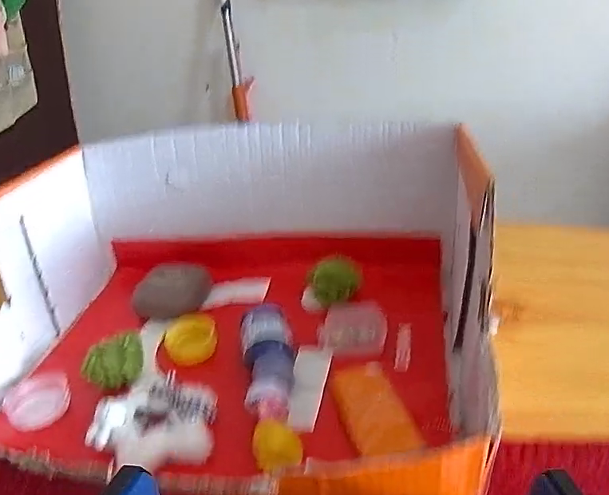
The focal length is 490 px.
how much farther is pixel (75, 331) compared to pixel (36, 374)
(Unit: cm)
4.3
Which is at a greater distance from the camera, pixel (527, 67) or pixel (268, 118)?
pixel (268, 118)
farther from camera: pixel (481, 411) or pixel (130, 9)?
pixel (130, 9)
